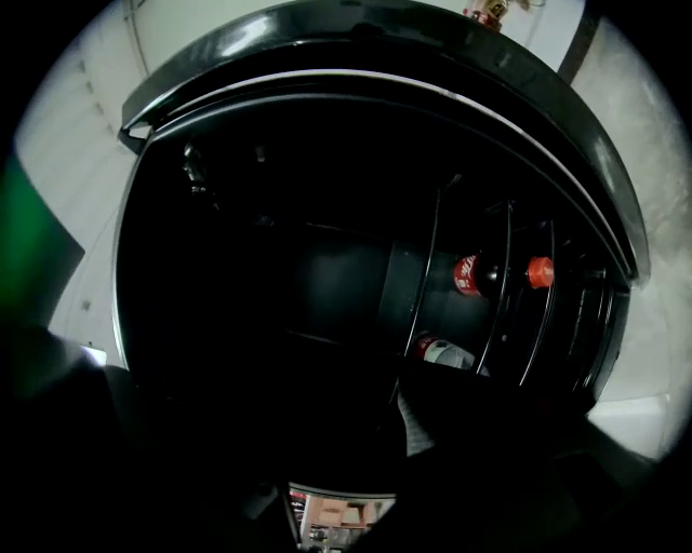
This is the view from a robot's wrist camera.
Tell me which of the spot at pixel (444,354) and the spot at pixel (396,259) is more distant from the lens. the spot at pixel (396,259)
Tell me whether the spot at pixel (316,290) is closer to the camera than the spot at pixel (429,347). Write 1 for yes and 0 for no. 0
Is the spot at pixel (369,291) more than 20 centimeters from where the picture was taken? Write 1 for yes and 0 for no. 1
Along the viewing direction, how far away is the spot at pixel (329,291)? 39.3 centimeters
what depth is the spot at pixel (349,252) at 39.7 centimeters
